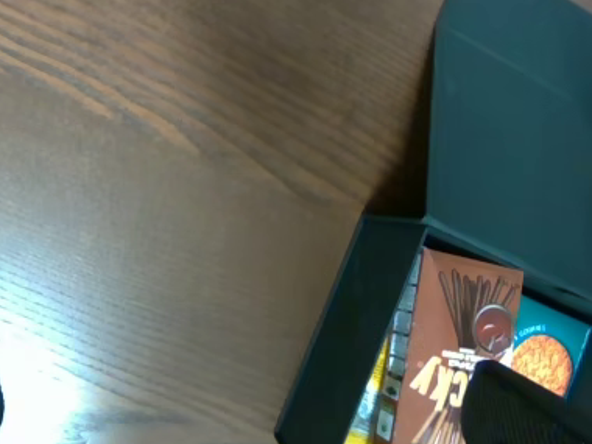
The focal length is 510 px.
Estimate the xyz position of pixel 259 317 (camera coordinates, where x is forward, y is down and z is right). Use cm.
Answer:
(37.8, 7.0, -2.8)

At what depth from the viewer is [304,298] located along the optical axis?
389 millimetres

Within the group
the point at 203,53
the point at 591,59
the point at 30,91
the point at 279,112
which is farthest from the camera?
the point at 591,59

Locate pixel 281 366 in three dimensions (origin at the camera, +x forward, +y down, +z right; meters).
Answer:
(0.386, 0.109, -0.012)

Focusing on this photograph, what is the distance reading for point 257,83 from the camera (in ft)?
1.20

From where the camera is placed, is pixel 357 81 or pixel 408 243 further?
pixel 357 81

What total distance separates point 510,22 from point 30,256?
41.5 centimetres

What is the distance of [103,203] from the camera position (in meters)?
0.33

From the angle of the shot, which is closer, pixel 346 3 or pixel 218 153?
pixel 218 153

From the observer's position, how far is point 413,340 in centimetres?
32.4

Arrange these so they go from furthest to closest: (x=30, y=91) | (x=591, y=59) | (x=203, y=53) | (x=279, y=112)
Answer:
(x=591, y=59)
(x=279, y=112)
(x=203, y=53)
(x=30, y=91)

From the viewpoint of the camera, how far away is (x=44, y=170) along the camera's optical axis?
319 mm

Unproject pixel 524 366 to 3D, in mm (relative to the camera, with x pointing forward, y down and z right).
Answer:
(397, 106, 165)

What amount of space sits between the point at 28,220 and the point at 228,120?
15.4cm

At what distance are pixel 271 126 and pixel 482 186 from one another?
149mm

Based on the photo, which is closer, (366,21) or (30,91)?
(30,91)

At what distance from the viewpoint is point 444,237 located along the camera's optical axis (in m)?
0.33

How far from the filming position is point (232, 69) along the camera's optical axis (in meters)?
0.36

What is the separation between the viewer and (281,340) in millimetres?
385

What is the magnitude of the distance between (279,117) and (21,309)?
8.86 inches

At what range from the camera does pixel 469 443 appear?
99 millimetres

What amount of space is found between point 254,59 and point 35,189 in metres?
0.18

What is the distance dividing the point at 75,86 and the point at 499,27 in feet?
1.11
